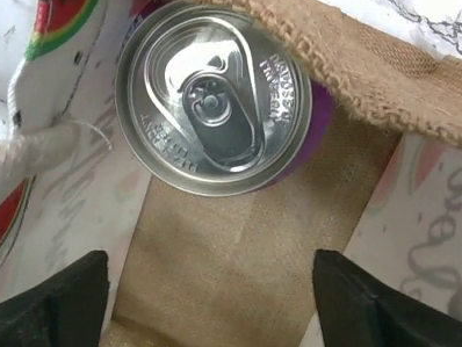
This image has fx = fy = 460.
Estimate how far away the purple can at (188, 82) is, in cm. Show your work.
Real size ≈ 5.7 cm
Edge pixels: (131, 26), (284, 175)
Size in pixels = √((284 - 131)² + (175 - 26)²) = 214 px
Depth = focal length × real size / size in pixels = 460 × 5.7 / 214 = 12.3 cm
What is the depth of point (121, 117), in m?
0.127
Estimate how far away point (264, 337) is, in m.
0.278
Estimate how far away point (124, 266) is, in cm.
27.7
